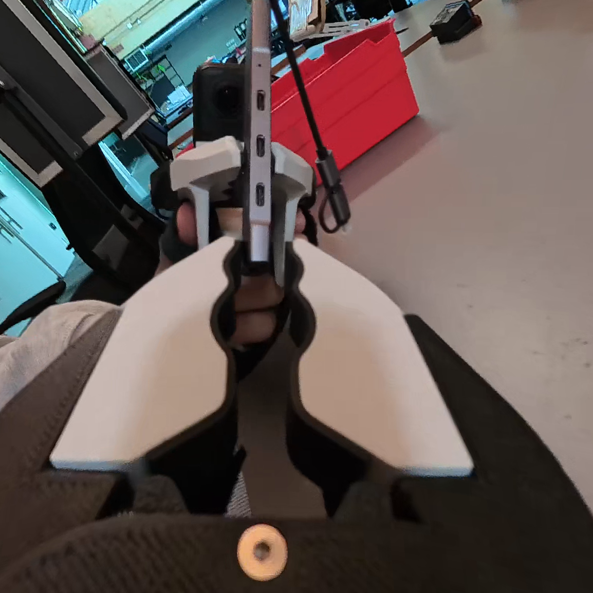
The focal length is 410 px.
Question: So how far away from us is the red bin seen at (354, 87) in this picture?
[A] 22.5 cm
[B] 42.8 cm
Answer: [B] 42.8 cm

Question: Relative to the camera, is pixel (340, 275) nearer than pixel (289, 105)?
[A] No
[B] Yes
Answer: [B] Yes

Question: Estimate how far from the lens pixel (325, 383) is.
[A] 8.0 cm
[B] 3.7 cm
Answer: [A] 8.0 cm

